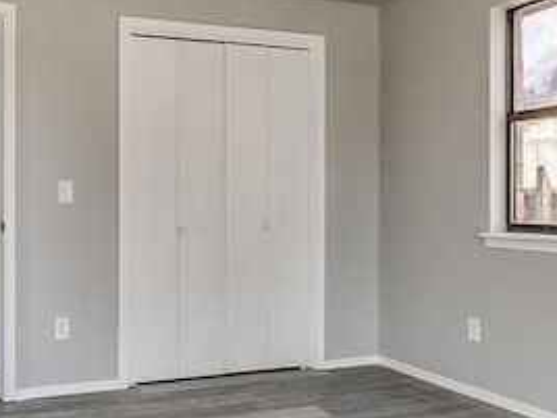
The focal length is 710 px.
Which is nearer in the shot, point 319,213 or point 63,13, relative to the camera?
point 63,13

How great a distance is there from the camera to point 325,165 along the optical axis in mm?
4389

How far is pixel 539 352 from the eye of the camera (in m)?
3.46

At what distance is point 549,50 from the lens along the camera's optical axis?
3.53 meters

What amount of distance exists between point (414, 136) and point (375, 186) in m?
0.45

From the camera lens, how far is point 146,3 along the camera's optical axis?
3.87 metres

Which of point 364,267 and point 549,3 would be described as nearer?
point 549,3

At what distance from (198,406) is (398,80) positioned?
2.26 meters

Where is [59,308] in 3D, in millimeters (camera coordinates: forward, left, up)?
(3675, 1168, -528)

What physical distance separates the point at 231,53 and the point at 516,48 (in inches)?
60.5

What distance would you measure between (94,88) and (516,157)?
222 cm

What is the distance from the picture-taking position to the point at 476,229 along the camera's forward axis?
3.83m

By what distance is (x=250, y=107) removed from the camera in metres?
4.20

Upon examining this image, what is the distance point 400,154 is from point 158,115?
1483 millimetres

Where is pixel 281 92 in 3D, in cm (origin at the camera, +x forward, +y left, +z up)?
(429, -1, 70)

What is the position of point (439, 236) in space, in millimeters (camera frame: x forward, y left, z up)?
(4087, -885, -147)

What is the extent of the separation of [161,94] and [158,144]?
283 millimetres

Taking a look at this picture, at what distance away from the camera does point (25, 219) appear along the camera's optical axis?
358cm

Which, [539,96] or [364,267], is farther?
[364,267]

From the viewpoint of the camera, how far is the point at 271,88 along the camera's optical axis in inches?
168

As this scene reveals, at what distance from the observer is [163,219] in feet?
13.1
